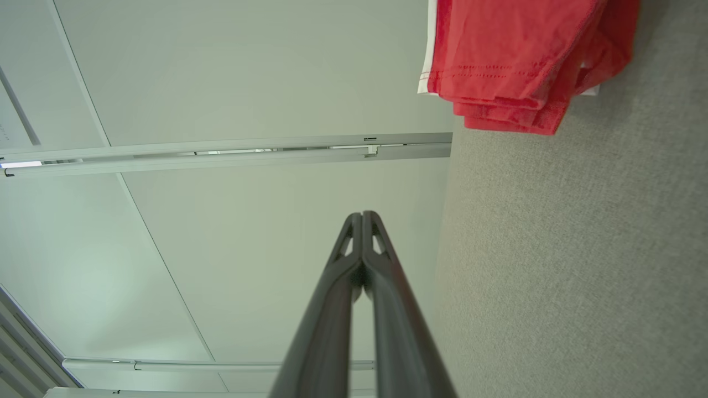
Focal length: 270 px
Operator: The point at column 483, row 158 and the point at column 559, row 101: which of them is farther from the lens?
Robot: I think the point at column 483, row 158.
Operator: Point to the garment, then give the depth in meters. Answer can't see it if you can't see it.
Robot: column 509, row 56, 0.124 meters
Operator: Find the distance between the point at column 524, row 79 and the camera.
Robot: Estimated at 0.118 meters.
